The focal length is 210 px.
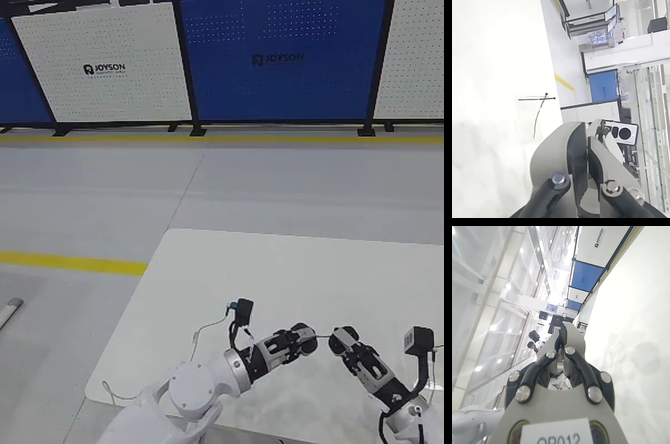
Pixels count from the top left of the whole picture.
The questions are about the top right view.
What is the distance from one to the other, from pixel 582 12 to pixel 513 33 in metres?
3.797

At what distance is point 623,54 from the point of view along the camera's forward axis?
302.1 cm

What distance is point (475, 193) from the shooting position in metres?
0.248

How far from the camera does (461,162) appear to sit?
0.790 ft

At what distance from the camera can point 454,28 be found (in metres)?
0.277

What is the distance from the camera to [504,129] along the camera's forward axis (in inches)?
13.62

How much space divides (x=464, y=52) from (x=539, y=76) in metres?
0.286

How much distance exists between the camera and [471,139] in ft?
0.870

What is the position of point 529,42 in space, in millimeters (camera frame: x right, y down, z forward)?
(-78, -164, 533)

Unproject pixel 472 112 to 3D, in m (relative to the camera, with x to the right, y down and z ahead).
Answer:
(-0.117, 0.006, 0.278)

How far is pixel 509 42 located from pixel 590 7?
3.735 meters

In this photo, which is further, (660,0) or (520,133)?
(660,0)

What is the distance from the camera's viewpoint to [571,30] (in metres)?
3.816

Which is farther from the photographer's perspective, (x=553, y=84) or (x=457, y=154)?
(x=553, y=84)

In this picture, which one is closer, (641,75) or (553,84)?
(553,84)

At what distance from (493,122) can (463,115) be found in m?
0.061

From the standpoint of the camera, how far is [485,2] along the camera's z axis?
36.3 centimetres
